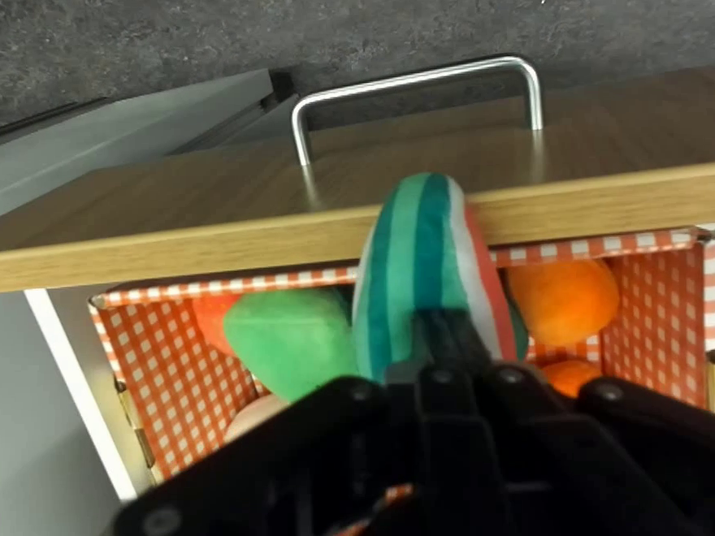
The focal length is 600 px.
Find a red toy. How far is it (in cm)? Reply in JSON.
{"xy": [213, 313], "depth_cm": 32.0}
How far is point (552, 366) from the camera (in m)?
0.32
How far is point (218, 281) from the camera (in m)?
0.27
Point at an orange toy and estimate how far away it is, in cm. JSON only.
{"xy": [562, 300], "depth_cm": 26.6}
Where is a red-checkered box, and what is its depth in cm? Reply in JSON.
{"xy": [660, 313], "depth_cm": 24.9}
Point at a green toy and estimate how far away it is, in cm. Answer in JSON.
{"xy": [286, 339], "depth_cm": 26.9}
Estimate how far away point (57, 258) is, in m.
0.24
